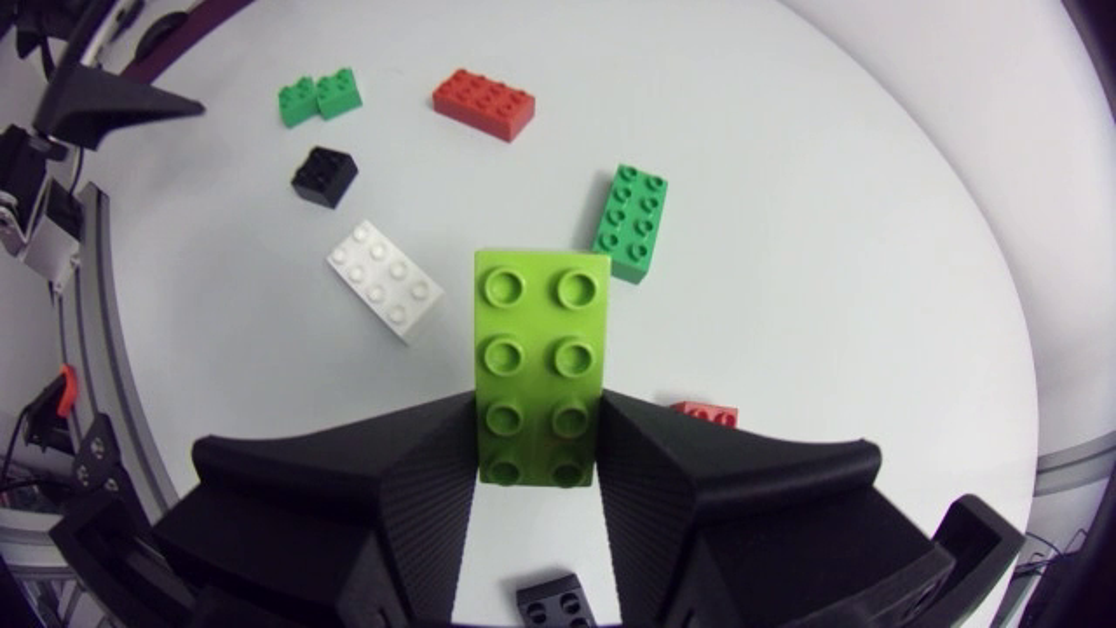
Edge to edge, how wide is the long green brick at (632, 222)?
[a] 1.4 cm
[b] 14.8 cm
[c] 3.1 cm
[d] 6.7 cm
c

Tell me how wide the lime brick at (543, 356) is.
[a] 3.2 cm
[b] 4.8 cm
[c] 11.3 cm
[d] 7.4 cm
a

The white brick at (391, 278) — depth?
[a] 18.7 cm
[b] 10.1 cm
a

